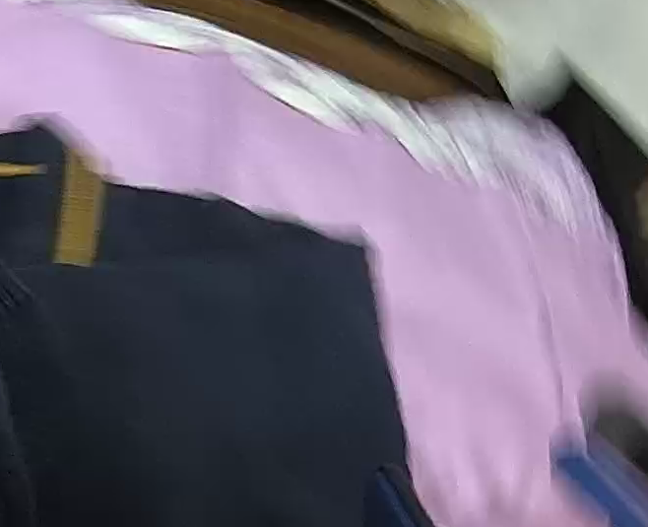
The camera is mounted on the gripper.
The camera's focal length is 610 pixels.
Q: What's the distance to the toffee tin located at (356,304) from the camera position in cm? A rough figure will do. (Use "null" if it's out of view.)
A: null
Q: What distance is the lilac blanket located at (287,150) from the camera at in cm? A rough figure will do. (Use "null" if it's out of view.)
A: ~32 centimeters.
